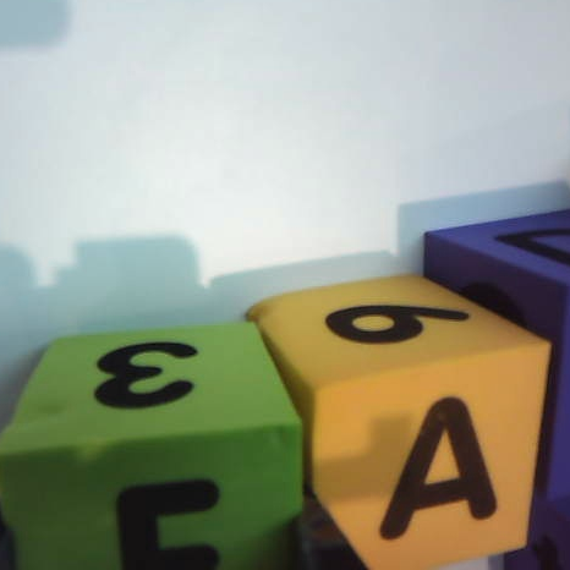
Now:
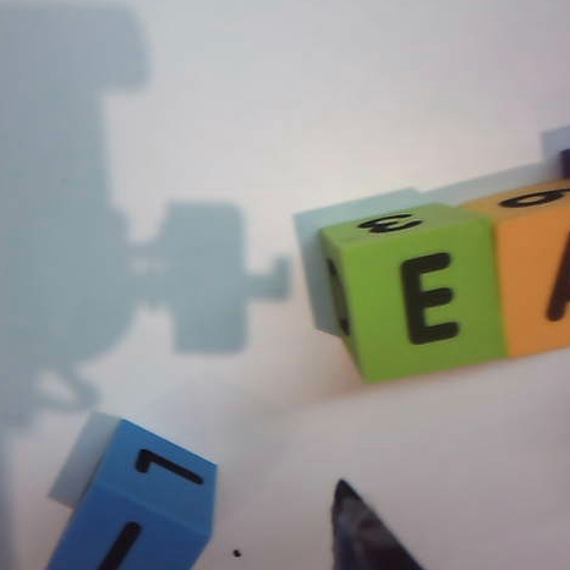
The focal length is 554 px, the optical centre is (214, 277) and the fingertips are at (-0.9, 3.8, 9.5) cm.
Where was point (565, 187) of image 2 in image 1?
[425, 304]
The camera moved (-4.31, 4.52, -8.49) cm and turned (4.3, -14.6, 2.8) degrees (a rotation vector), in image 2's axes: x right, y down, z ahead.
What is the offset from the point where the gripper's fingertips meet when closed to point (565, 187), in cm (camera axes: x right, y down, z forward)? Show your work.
In image 1: (425, 304)
Lens distortion: small
Without the rotation = (425, 304) rotated by (-4.3, 14.6, -2.8) degrees = (613, 337)
Shift in y = 337 - 187 = 150 px
Pixels from centre = 337 - 277 = 60 px
Depth = (focal length * move down - pixels from centre * move ahead) / shift = (554 * 4.52 - 60 * (-8.49)) / 150 = (2504.08 - (-509.4)) / 150 = 3013.48 / 150 = 20.1 cm
Right of the camera = (x - centre x) * depth / focal length = (565 - 214) * 20.1 / 554 = 12.7 cm
Down from the camera = (y - centre y) * depth / focal length = (187 - 277) * 20.1 / 554 = -3.3 cm
Offset = (right, down, depth) - fingertips = (12.7, -3.3, 20.1) - (-0.9, 3.8, 9.5) = (13.6, -7.1, 10.6) cm
Would the fingertips close on that exact spot? no
